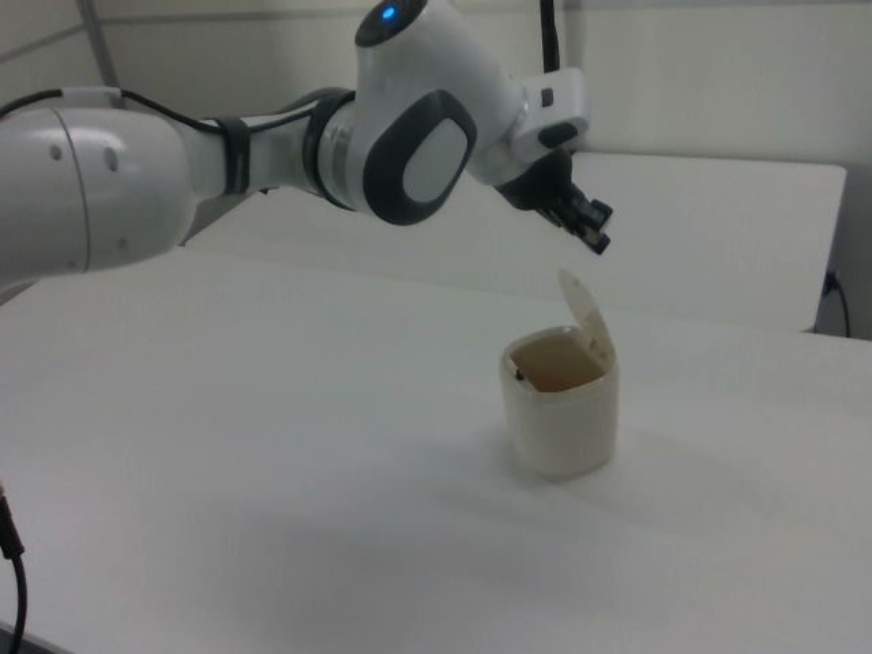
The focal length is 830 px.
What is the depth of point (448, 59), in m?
0.655
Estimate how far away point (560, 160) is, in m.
0.773
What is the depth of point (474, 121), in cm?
69.4
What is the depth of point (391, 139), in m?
0.648
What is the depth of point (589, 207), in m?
0.796
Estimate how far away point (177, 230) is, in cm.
57.0
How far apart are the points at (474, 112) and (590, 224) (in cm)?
17.5
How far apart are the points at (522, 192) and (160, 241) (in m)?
0.350
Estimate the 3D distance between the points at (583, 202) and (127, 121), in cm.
42.9
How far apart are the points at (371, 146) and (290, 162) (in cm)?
11.1
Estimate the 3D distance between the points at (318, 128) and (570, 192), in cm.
24.7
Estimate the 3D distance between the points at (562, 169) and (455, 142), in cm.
14.8
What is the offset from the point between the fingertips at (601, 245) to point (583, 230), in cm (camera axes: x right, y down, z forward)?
-2.7, -1.1, -4.2
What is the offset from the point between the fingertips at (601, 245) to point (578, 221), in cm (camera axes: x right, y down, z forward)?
-3.5, -1.9, -5.7
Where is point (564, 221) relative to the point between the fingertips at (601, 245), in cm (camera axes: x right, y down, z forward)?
-5.1, -1.8, -6.9
